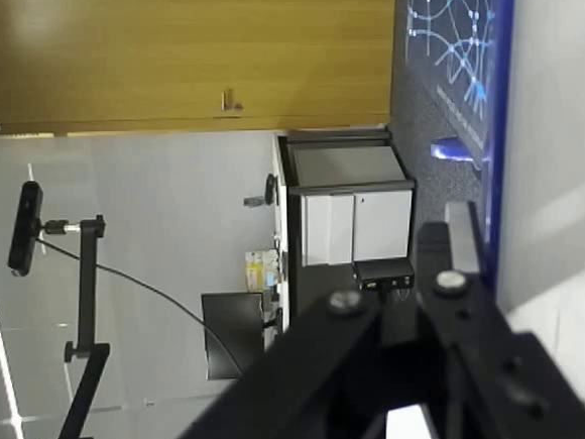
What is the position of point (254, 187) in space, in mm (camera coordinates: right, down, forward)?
(-218, -206, 4396)

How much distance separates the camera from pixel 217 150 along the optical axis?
4272 millimetres

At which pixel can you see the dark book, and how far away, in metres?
[451, 3], 0.416 metres

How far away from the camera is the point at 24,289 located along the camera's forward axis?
183.32 inches

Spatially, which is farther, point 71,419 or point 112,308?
point 112,308

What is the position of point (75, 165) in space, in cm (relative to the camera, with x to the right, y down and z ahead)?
(-122.4, -32.8, 427.9)

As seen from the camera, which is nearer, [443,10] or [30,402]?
[443,10]

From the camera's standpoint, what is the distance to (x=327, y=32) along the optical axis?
387.1 centimetres

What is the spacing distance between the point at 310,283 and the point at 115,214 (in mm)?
1324

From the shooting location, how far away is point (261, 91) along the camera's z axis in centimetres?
403.0

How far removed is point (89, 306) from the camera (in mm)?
1390

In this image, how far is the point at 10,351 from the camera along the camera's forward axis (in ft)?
15.946

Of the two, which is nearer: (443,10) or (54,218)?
(443,10)

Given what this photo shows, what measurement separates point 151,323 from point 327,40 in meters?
2.179

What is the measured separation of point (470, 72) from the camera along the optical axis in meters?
0.389

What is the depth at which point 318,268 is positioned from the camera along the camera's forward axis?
12.691 feet

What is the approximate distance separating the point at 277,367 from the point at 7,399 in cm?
537.6

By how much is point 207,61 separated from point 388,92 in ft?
3.454
